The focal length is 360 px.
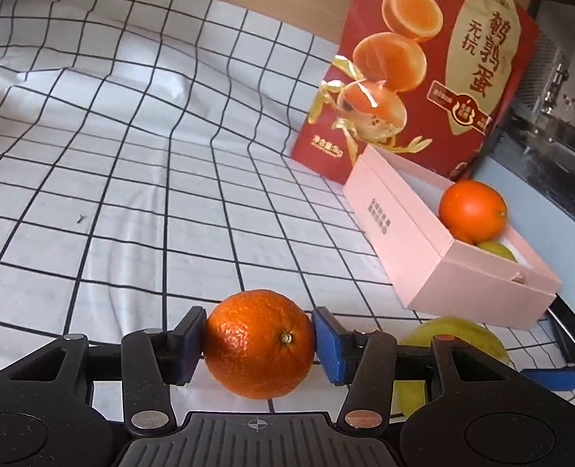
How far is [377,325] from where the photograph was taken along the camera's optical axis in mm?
240

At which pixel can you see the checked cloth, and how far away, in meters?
[61, 178], 0.228 meters

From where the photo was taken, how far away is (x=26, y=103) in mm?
275

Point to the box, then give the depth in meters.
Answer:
(440,256), 0.249 meters

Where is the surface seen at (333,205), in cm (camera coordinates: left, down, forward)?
(-5.0, -3.0, 38.9)

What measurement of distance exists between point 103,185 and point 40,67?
20.1 cm

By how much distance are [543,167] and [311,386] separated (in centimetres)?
50.8

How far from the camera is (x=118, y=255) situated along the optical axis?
19.3 centimetres

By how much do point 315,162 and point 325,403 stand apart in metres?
0.335

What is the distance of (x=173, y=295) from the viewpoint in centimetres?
18.8

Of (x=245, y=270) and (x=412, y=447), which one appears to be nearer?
(x=412, y=447)

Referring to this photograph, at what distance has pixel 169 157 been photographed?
0.327 m

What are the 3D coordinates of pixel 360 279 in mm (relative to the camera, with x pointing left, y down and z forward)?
(-58, 36, 281)

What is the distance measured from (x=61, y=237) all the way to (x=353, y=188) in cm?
30.3

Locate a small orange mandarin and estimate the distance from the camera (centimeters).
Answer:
(258, 342), 12.8 centimeters

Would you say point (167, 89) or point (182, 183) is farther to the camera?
point (167, 89)

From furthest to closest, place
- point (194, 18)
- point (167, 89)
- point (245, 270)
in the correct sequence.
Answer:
point (194, 18), point (167, 89), point (245, 270)

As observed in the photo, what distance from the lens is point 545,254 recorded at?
37.6 centimetres

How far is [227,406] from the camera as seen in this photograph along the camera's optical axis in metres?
0.145

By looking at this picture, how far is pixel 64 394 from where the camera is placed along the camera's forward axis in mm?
59

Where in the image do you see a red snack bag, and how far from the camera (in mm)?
[415,53], 375 mm
